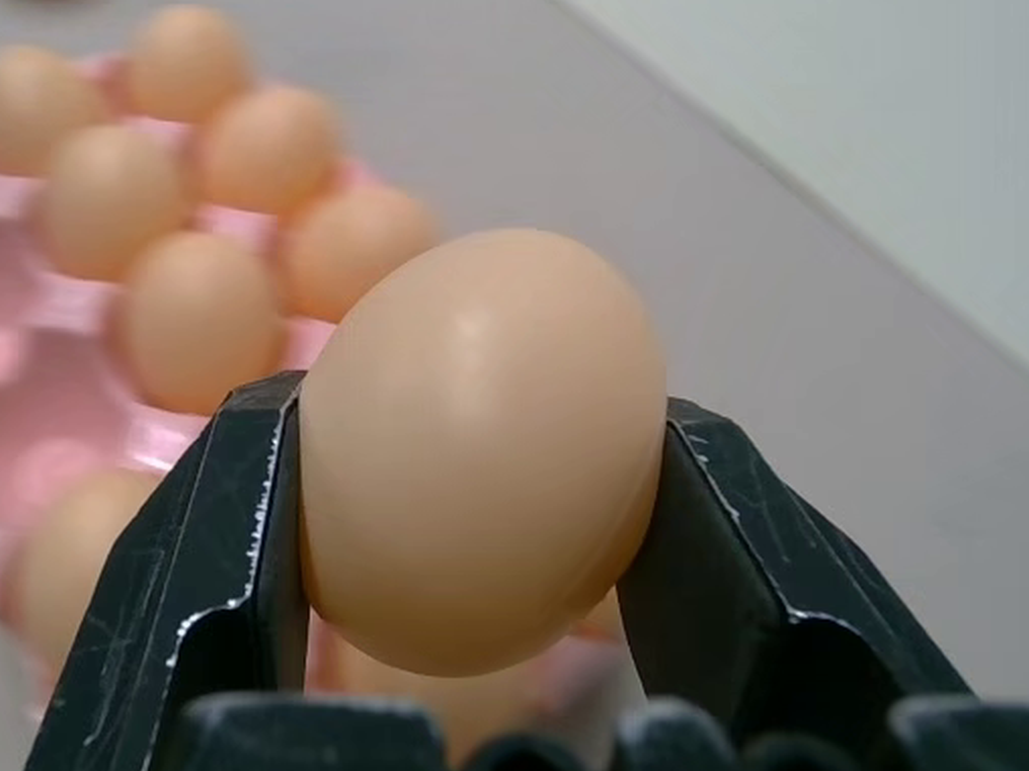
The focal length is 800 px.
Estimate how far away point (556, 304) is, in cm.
7.6
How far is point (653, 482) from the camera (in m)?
0.077
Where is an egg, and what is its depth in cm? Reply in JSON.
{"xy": [481, 442], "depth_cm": 6.9}
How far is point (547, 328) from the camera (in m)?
0.074
